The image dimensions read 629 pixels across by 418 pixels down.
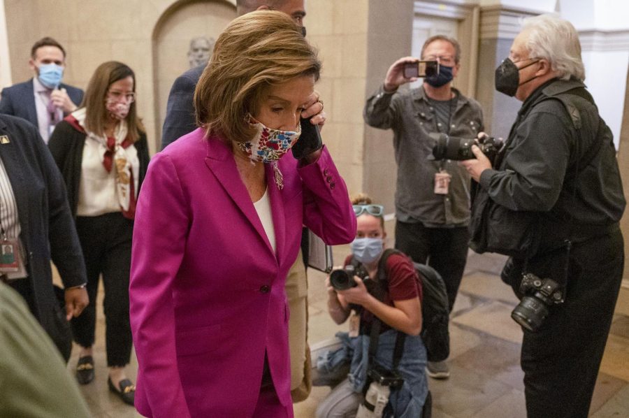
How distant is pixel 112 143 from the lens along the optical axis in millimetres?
3256

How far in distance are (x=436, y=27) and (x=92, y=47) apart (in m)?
4.38

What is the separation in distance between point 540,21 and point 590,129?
0.52m

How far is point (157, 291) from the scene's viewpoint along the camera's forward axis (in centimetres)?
139

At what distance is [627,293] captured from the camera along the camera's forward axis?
169 inches

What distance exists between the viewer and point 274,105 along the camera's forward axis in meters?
1.43

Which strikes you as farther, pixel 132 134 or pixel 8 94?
pixel 8 94

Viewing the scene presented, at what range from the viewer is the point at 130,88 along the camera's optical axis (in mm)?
3256

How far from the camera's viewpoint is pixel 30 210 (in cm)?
225

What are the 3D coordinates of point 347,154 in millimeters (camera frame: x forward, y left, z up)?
(5559, -320, 523)

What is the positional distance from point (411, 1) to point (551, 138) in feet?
11.8

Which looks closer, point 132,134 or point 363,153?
point 132,134

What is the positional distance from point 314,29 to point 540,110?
3.66 metres

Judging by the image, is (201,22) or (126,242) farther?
(201,22)

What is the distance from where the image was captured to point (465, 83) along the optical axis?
659 centimetres

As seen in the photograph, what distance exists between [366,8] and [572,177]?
334cm

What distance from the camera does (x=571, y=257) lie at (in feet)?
7.70

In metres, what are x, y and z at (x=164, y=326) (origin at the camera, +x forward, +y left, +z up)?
(1.41, 0.37, -0.29)

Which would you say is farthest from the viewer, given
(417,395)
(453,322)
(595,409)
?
(453,322)

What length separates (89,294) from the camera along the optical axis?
3.39m

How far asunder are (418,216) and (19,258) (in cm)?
230

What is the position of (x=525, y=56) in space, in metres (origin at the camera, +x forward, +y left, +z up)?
(2.44, -0.89, 0.64)

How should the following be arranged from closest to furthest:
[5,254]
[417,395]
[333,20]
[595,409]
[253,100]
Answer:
[253,100]
[5,254]
[417,395]
[595,409]
[333,20]
